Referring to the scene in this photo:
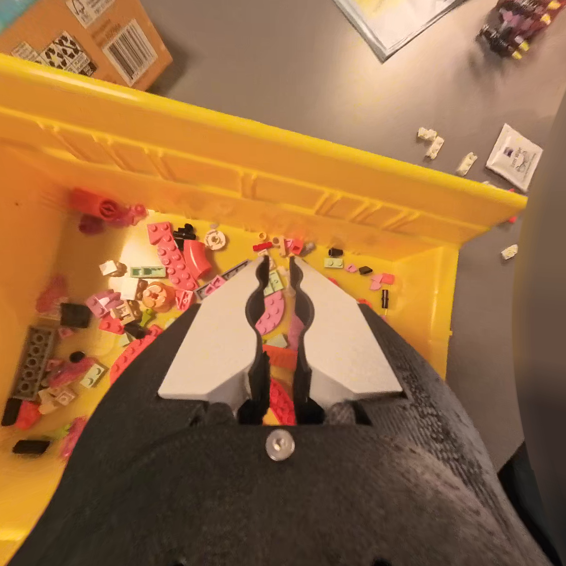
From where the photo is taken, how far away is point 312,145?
0.102m

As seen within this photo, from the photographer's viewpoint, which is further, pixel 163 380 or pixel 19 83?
pixel 19 83

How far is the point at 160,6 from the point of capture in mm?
202

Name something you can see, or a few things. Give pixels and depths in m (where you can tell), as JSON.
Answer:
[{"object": "pink curved plate", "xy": [272, 309], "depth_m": 0.189}, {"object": "light green tile", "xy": [274, 283]}]

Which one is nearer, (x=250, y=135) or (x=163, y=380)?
(x=163, y=380)

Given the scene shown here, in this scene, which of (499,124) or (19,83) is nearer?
(19,83)

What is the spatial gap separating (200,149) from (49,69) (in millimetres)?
56

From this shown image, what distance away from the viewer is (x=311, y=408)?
0.180 m

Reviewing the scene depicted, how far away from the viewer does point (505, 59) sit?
25.1cm

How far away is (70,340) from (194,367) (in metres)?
0.163

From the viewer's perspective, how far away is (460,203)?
121mm

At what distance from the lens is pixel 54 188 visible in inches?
6.44

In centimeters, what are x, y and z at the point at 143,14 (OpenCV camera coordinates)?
(-9.7, -18.6, 16.5)

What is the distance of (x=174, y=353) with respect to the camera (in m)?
0.075

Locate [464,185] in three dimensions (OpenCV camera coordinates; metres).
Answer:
(0.084, -0.045, 0.111)

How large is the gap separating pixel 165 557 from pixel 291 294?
162mm

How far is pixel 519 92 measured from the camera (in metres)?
0.250
